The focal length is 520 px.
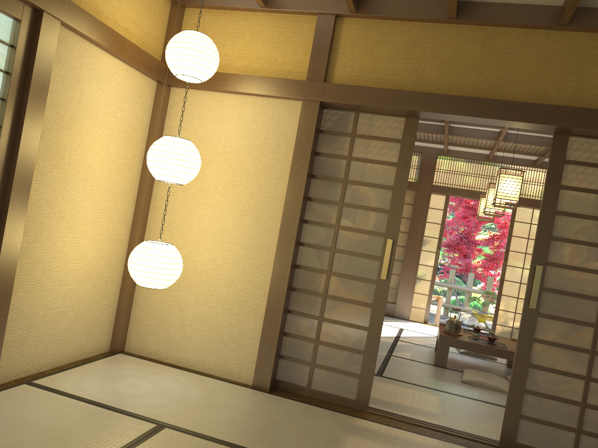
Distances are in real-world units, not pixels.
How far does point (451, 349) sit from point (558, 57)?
439cm

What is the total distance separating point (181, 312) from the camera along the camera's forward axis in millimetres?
4178

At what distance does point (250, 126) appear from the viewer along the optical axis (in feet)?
13.4

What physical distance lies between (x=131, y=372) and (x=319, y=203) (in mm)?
1877

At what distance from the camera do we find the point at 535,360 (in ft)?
11.8

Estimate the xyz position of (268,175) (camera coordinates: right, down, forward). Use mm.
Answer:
(-239, -380, 4041)

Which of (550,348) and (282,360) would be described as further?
(282,360)

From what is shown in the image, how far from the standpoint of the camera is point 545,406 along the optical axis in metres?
3.56

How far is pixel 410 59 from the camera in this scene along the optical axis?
12.5 feet

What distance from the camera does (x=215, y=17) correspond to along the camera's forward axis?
423 cm

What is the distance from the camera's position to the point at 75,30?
321 cm

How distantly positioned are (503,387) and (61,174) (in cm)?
440

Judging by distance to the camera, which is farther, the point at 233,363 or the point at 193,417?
the point at 233,363

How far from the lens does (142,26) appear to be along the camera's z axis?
3923 millimetres

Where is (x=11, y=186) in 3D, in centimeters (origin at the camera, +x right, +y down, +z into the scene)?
(-163, -21, 295)

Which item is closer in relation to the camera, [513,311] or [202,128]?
[202,128]

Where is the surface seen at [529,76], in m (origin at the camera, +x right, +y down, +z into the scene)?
(1.59, -1.02, 3.57)

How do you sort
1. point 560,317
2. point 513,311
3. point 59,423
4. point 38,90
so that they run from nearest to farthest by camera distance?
point 59,423
point 38,90
point 560,317
point 513,311

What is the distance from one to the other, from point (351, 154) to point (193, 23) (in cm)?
172

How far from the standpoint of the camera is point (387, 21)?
3855 mm

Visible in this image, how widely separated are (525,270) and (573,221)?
5374mm

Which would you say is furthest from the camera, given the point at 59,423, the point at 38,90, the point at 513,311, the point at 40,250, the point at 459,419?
the point at 513,311

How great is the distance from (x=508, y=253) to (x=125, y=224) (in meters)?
6.65
